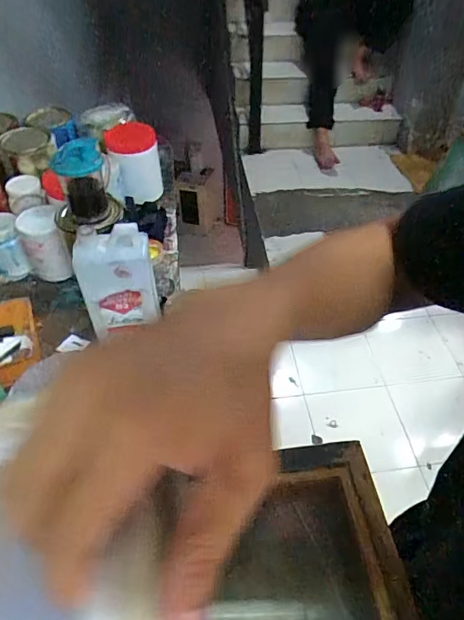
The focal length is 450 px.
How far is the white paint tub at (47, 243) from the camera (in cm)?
79.2
